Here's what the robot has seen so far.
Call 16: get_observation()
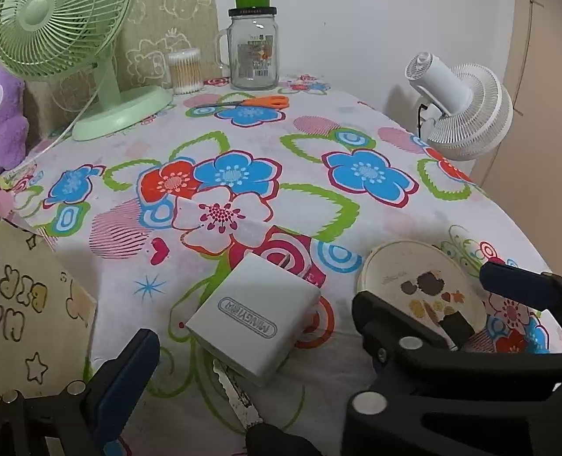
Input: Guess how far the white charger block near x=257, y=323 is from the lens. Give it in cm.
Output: 9.9 cm
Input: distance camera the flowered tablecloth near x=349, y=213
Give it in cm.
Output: 18.1 cm
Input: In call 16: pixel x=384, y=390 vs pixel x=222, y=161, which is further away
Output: Pixel x=222, y=161
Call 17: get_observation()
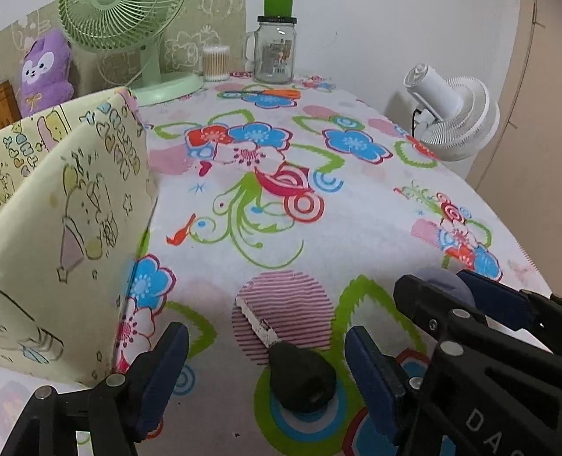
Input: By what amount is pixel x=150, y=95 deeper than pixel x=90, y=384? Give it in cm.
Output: 29.4 cm
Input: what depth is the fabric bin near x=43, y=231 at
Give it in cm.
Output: 6.4 cm
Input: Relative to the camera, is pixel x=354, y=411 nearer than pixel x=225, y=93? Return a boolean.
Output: True
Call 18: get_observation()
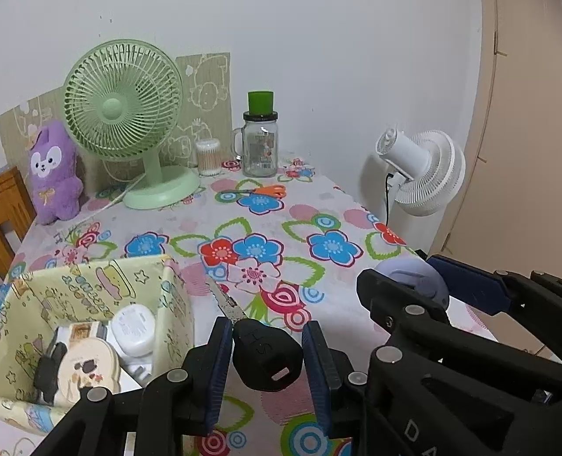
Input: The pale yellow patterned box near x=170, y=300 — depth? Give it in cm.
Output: 19.2 cm
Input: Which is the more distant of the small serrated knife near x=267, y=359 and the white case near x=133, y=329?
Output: The white case
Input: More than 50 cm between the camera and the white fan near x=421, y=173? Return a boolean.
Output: True
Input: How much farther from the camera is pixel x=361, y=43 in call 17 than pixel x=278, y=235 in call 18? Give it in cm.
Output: 16.2 cm
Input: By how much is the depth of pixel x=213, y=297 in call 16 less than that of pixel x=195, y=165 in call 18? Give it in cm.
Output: 54.0 cm
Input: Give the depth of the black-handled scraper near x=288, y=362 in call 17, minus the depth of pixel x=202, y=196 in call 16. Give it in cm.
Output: -7.8 cm
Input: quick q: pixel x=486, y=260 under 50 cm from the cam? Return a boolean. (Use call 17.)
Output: True
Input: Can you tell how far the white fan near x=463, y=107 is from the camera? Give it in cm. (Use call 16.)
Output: 48.7 cm
